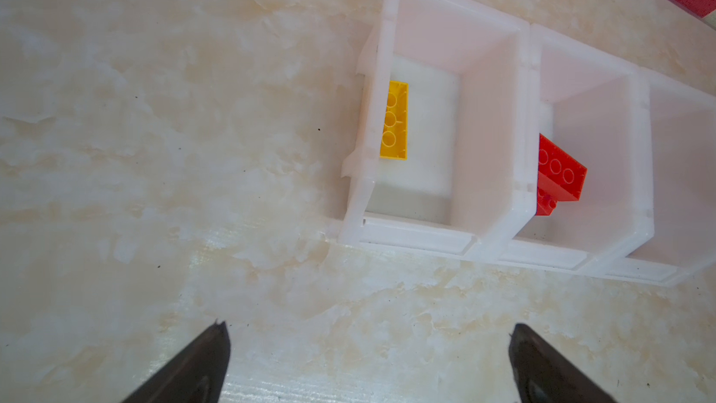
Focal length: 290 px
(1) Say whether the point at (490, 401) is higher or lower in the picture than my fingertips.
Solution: lower
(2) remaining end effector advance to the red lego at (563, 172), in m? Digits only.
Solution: 0.169
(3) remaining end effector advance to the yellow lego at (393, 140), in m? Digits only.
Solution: 0.170
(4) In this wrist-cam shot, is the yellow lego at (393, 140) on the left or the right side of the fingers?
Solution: right
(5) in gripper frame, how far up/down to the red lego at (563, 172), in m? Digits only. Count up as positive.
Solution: -0.029
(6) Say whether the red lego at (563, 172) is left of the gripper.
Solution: no
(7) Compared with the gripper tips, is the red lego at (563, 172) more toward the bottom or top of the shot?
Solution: top
